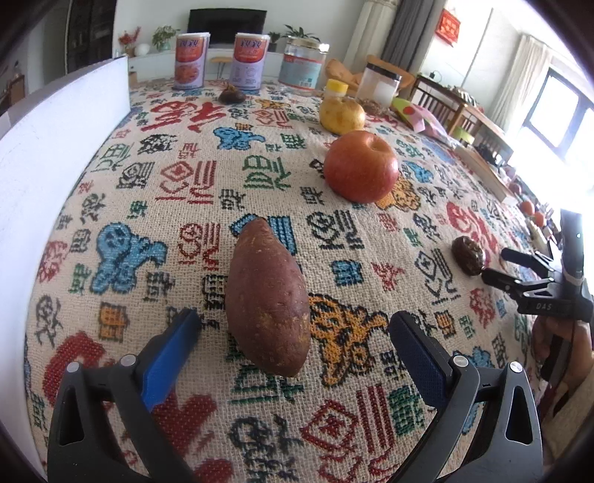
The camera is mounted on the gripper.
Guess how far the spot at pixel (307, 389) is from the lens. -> about 10.3 cm
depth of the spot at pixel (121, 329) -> about 9.5 cm
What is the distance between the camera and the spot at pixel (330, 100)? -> about 26.8 cm
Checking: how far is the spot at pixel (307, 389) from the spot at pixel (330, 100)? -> about 32.5 cm
